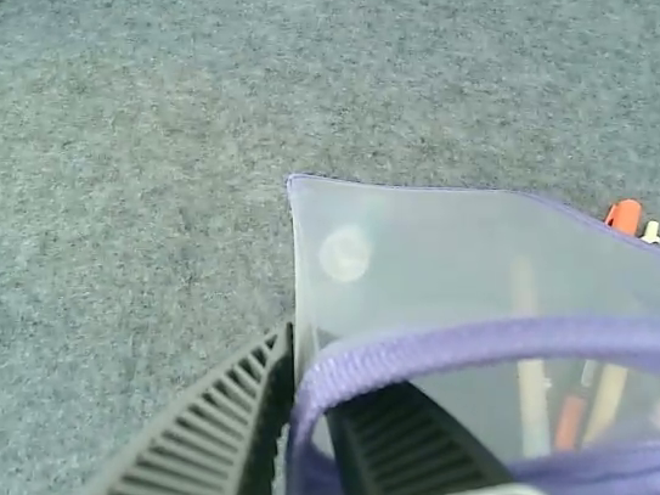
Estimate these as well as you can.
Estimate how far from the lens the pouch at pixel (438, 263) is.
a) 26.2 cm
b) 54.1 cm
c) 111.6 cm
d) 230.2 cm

a) 26.2 cm

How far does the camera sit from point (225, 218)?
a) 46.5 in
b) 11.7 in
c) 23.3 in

b) 11.7 in

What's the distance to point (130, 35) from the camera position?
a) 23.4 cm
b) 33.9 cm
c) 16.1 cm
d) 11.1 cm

b) 33.9 cm

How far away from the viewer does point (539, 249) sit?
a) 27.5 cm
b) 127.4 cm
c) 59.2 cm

a) 27.5 cm

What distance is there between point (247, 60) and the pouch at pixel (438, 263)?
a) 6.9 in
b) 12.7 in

a) 6.9 in

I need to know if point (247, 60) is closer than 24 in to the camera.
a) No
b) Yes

b) Yes

